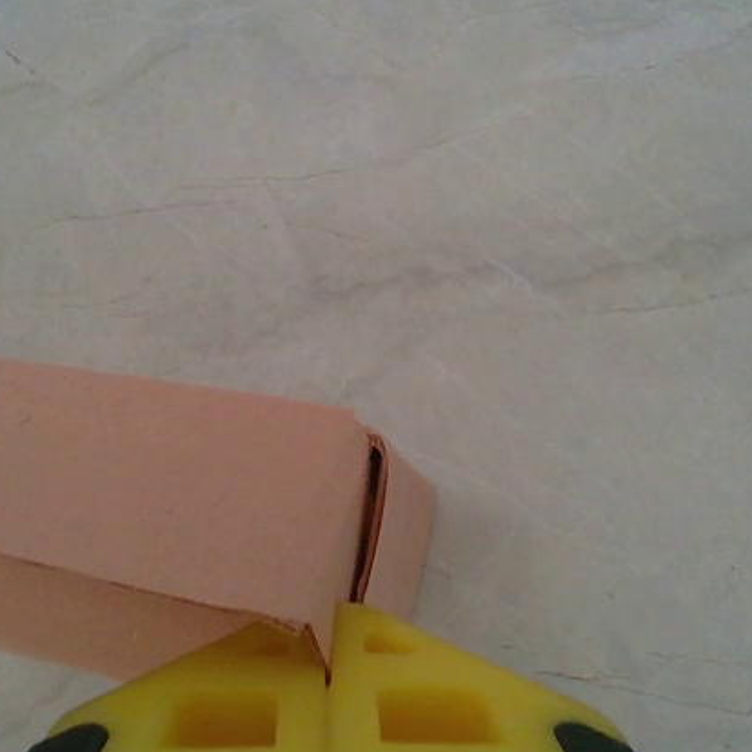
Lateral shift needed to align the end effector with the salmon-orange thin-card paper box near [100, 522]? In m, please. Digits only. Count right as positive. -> -0.030
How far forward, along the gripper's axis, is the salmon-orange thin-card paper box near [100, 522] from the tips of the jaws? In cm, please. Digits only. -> 0.7
